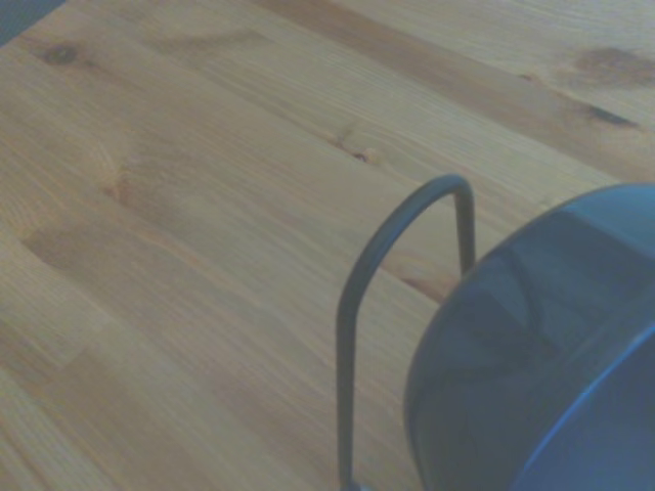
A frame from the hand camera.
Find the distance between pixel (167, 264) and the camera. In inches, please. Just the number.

12.0

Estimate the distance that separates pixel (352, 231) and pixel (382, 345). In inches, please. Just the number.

2.4

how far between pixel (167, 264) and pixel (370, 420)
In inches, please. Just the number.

4.9

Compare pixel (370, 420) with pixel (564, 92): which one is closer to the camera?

pixel (370, 420)

